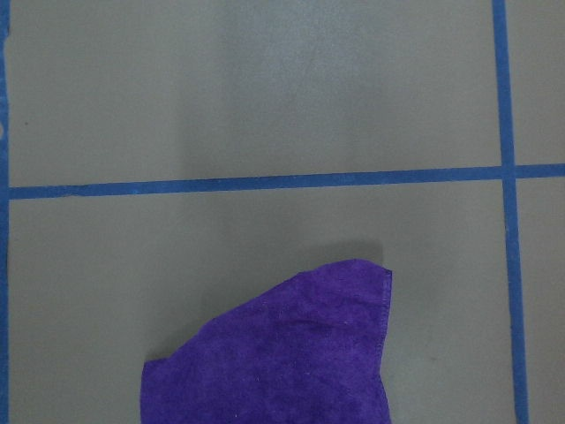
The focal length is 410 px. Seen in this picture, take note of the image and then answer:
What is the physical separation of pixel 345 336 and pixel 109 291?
0.188 m

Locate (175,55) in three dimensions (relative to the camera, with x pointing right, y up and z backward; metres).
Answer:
(-0.087, 0.125, -0.329)

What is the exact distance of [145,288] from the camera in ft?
1.061

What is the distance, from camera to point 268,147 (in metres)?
0.321

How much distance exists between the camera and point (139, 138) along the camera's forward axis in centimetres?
32.8

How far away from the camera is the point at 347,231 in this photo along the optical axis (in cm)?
31.5

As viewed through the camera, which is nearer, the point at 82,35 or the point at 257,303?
the point at 257,303

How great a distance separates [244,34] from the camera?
326 millimetres

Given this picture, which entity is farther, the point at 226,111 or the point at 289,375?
the point at 226,111

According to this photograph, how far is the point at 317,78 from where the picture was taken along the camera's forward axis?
12.62 inches

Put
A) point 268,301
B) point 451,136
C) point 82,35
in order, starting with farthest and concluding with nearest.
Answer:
point 82,35 > point 451,136 > point 268,301

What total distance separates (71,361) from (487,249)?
1.102ft

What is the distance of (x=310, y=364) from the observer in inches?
11.74

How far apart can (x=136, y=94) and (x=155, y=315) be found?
17.8cm

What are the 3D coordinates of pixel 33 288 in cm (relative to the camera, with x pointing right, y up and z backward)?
(-20.1, -6.3, -32.9)

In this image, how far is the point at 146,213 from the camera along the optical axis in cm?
32.5

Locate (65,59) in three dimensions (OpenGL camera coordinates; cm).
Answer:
(-17.9, 12.4, -33.5)

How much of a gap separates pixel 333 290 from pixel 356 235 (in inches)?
2.02

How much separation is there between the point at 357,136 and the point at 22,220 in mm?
278

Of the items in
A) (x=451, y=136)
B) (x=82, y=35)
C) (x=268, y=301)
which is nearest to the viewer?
(x=268, y=301)

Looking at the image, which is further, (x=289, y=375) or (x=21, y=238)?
(x=21, y=238)

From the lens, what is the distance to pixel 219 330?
29.9 cm

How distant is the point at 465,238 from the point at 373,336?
0.102 meters
